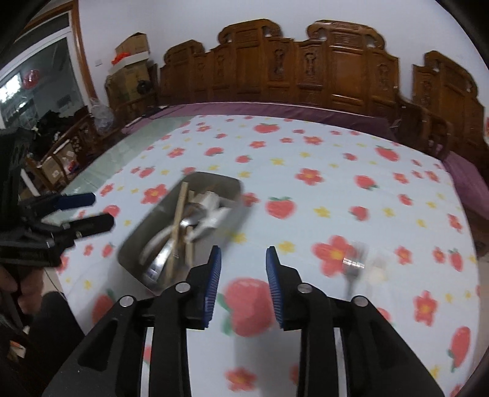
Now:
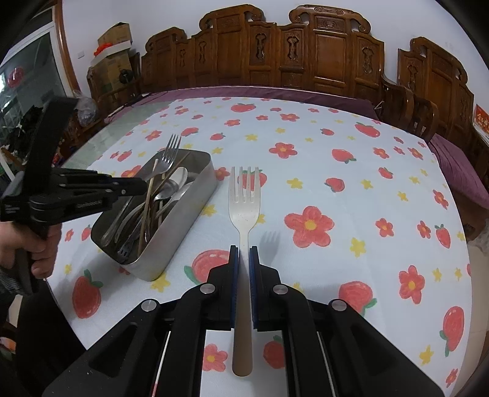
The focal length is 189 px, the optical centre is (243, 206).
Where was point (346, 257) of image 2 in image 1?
[368, 285]
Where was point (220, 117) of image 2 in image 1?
[244, 137]
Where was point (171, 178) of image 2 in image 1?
[201, 202]
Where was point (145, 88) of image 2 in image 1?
[162, 100]
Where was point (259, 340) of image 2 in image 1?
[286, 362]
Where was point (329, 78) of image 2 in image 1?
[347, 96]
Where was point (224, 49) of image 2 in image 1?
[243, 64]
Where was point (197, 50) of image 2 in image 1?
[215, 64]
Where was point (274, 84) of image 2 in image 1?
[292, 101]
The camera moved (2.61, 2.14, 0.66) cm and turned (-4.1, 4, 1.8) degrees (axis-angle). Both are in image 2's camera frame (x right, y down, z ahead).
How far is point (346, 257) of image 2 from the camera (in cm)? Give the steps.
In image 1: (368, 285)
Lens distortion: too large to triangulate
Depth by eye ≈ 20.8 cm
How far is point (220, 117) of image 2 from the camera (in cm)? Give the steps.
In image 1: (244, 137)
Lens distortion: too large to triangulate
Depth by eye ≈ 50.5 cm
